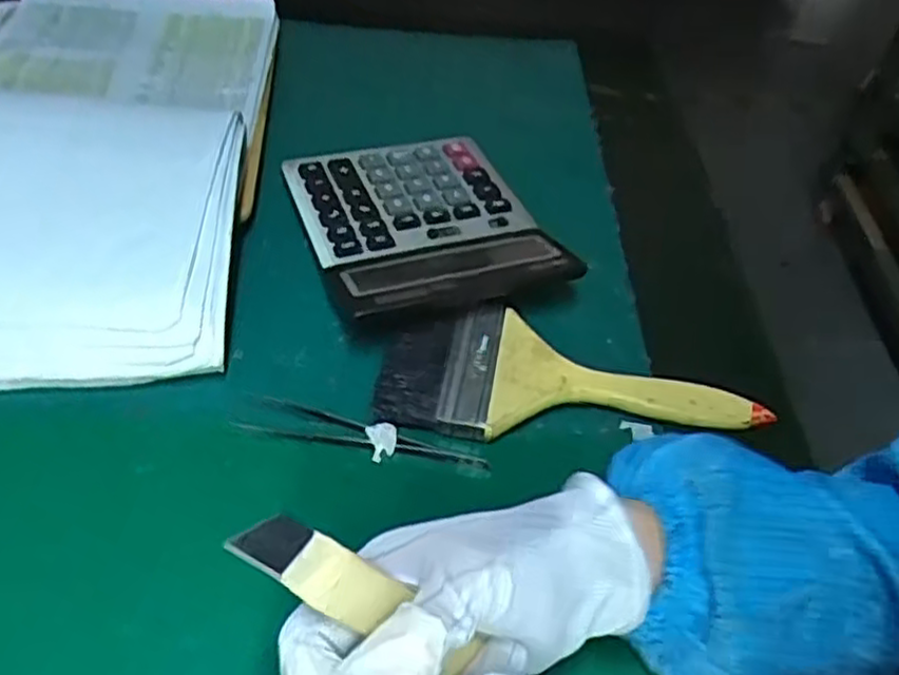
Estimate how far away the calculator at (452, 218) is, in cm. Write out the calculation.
Opposite edges: (330, 298), (585, 263)
True size ≈ 16.5 cm
Apparent size = √((585 - 330)² + (298 - 263)²) = 257 px
Focal length ≈ 770 px
Depth = focal length · true size / apparent size = 770 · 16.5 / 257 = 49.4 cm
